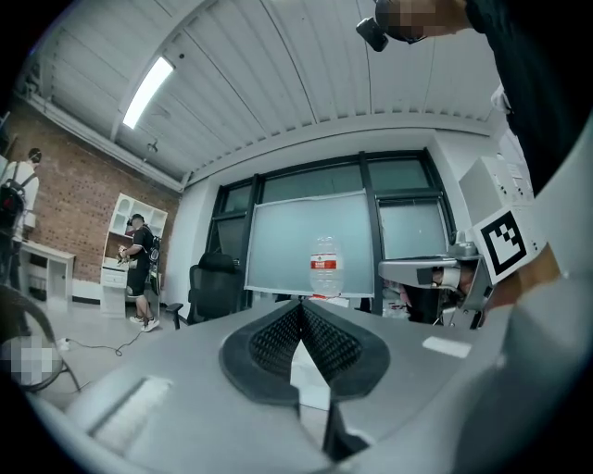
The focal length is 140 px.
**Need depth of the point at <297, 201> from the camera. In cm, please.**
About 187 cm.

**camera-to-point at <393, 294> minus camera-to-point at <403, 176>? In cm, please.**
Looks like -24 cm.

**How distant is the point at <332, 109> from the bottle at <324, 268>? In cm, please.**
About 181 cm, straight-line.

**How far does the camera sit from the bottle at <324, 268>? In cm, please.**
Looks like 88 cm.

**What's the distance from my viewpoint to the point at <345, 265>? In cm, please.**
Roughly 146 cm.

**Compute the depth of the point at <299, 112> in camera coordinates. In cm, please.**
It's roughly 142 cm from the lens.

